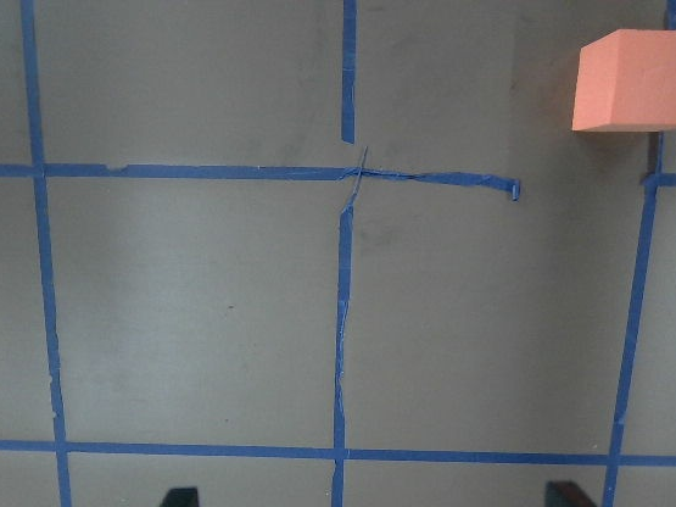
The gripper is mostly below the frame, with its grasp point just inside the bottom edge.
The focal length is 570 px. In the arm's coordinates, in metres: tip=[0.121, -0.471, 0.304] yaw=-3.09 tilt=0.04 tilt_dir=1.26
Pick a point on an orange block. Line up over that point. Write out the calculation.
Orange block: pixel (642, 78)
Going straight down, the gripper lands at: (350, 311)
Error right in the image ≈ 0.192 m
Error up in the image ≈ 0.162 m
Image right, in the arm's axes = (cos(yaw), sin(yaw)) = (cos(-3.09), sin(-3.09)) = (-0.999, -0.052)
Image up, in the arm's axes = (-sin(yaw), cos(yaw)) = (0.052, -0.999)
Move = error right × image right + error up × image up = 0.192 × (-0.999, -0.052) + 0.162 × (0.052, -0.999) = (-0.183, -0.172) m
New position = tip + move = (0.121, -0.471) + (-0.183, -0.172) = (-0.062, -0.643) m
Length of the move = √((-0.183)² + (-0.172)²) = 0.251 m
Lined up before the move (within 0.02 m)? 0.251 ≥ 0.02, so no
